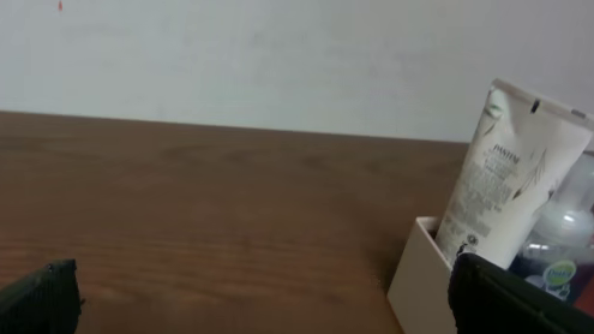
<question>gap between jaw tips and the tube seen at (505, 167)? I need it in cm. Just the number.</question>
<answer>22.4</answer>
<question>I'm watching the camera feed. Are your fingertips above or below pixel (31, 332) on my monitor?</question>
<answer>above</answer>
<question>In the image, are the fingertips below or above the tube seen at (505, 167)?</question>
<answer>below</answer>
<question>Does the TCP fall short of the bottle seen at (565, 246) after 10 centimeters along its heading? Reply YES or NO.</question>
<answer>YES</answer>
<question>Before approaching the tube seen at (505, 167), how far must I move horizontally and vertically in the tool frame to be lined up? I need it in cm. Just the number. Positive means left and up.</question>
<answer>-16.1, -5.4</answer>
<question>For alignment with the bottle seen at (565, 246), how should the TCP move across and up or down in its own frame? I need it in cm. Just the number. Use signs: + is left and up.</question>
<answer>-22.3, -12.0</answer>
